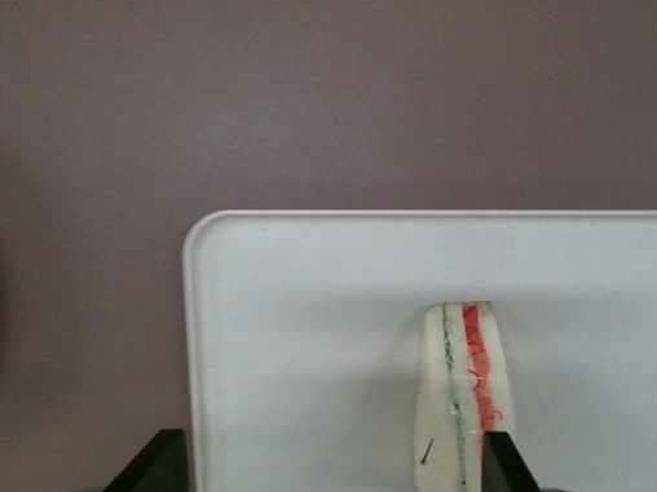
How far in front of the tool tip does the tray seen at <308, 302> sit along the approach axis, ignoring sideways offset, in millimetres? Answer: About 200 mm along the axis.
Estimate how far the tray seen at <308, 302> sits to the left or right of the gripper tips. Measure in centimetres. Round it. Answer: Best guess: 4 cm to the left.
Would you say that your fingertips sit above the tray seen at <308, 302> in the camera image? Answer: No.
